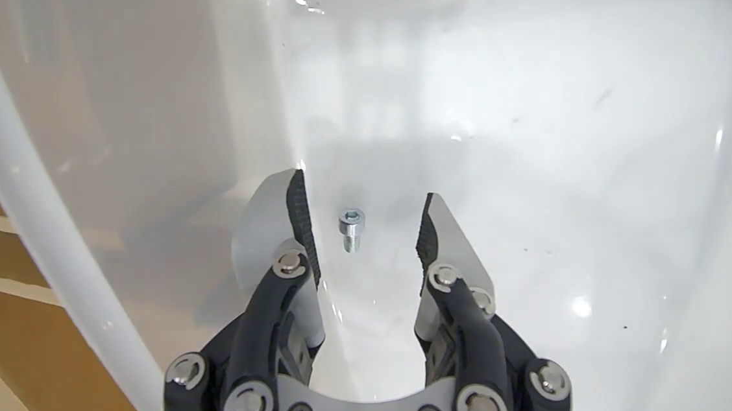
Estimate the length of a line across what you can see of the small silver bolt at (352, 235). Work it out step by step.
Real span ≈ 2.4 cm
Opposite edges: (352, 208), (352, 253)
Apparent span = 253 − 208 = 45 px
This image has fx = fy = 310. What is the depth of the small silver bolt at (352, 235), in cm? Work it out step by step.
Distance = focal length × real span / apparent span = 310 × 2.4 / 45 = 16.5 cm
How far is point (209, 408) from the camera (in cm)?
6.7
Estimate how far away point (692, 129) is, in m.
0.106
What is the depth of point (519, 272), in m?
0.146
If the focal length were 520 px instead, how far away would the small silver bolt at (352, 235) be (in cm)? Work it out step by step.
Distance = focal length × real span / apparent span = 520 × 2.4 / 45 = 27.7 cm
